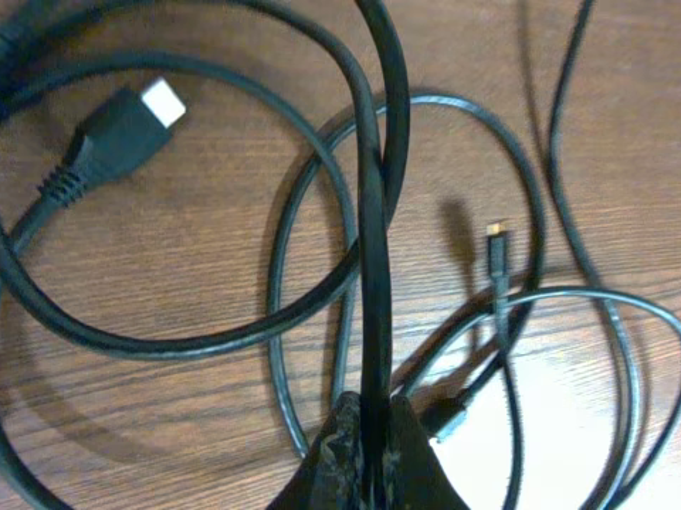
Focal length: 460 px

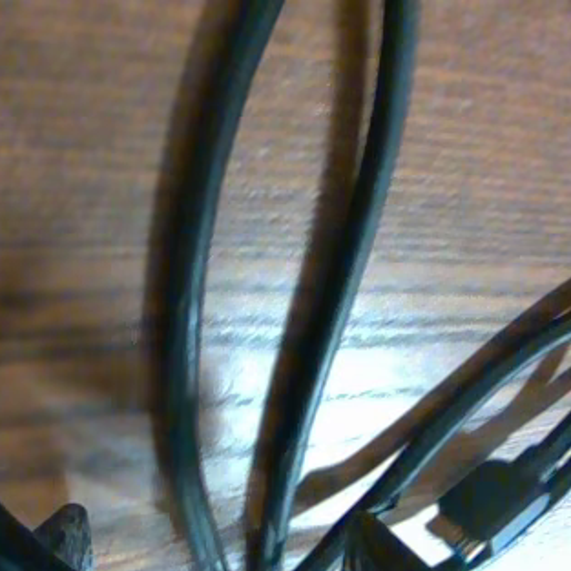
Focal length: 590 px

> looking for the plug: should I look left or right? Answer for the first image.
left
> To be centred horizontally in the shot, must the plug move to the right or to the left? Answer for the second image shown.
left
